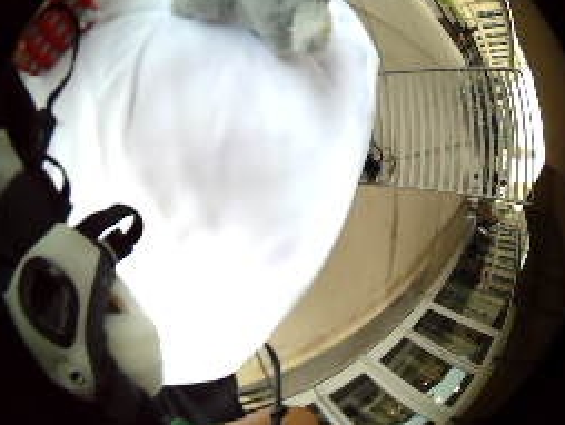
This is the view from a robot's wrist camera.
How far into the scene is the spot at pixel <343, 292>, counting from the camera? Measure in feet.
Answer:
5.8 ft.
closer to camera: the spot at pixel <359, 288> or the spot at pixel <312, 288>?
Answer:
The spot at pixel <312, 288>.
So how far away from us is the spot at pixel <352, 214> in this picture? Measure in feet.
Answer:
5.3 ft.
At what distance from the camera does the spot at pixel <379, 228> appear? Measure in feet.
Answer:
6.1 ft.
Estimate the distance between the camera and the spot at pixel <385, 212>. Measure in feet.
Answer:
6.2 ft.
How far does the camera sit from the spot at pixel <383, 72>? Measure in feet.
Answer:
4.4 ft.
Could you tell me how far apart the spot at pixel <383, 72> and the spot at pixel <352, 214> really are? Measure in feet.
Answer:
5.6 ft.
